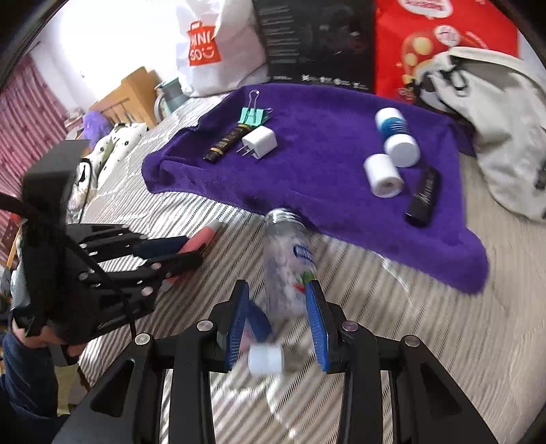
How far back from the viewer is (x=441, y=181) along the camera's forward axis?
16.4 cm

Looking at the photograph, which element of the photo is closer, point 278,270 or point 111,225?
point 278,270

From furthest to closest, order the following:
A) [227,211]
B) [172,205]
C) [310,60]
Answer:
[310,60] → [172,205] → [227,211]

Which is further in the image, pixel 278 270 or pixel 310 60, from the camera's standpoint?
pixel 310 60

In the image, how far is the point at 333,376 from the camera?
120 millimetres

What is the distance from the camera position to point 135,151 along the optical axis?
0.355m

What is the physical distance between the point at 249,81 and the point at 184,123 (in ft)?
0.529

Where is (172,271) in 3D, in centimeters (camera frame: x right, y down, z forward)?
(-8.6, 3.2, 15.4)

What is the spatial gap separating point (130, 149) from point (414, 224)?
1117 mm

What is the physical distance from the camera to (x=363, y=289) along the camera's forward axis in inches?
5.81

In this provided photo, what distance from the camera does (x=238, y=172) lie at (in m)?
0.227

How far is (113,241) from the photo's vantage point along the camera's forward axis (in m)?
0.142

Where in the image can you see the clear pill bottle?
[288, 270]

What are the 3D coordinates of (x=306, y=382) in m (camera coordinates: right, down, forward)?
(0.020, 0.107, 0.121)

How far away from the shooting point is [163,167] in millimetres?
222

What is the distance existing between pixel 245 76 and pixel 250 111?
0.163m

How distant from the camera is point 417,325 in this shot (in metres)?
0.123

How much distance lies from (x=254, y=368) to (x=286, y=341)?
3.3cm
